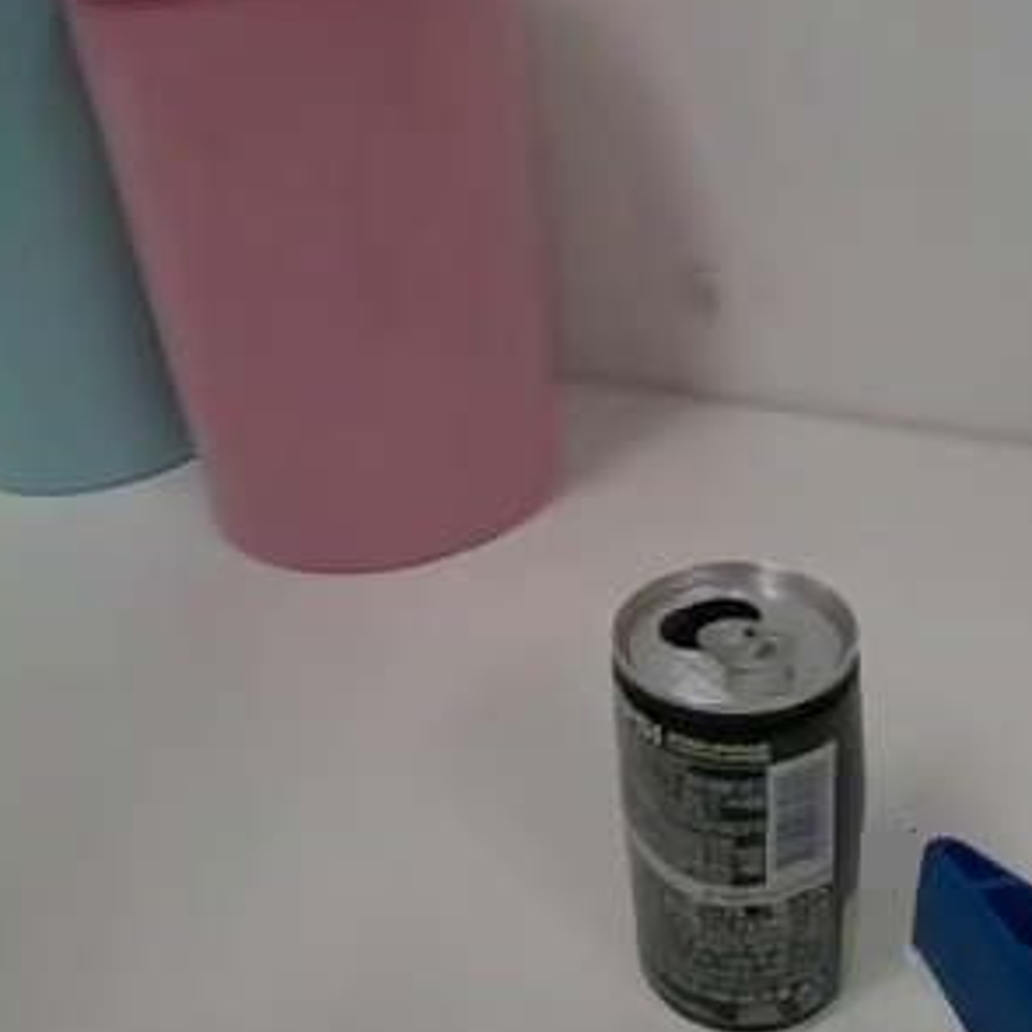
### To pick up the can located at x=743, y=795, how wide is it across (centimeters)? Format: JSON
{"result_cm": 5.4}

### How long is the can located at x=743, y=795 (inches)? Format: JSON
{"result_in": 4.3}

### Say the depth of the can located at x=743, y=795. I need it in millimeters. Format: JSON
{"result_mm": 286}

